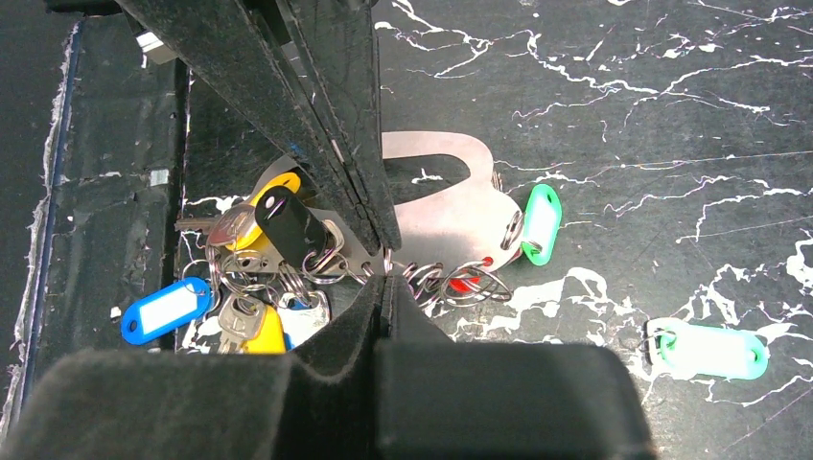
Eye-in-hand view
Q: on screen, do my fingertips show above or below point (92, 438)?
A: Above.
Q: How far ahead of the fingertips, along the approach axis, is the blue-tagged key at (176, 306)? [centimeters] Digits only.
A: 2.3
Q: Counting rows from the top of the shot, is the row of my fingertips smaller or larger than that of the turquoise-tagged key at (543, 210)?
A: Larger.
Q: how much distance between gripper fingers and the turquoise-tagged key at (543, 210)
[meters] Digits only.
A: 0.100
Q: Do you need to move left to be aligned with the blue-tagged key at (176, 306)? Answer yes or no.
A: Yes.
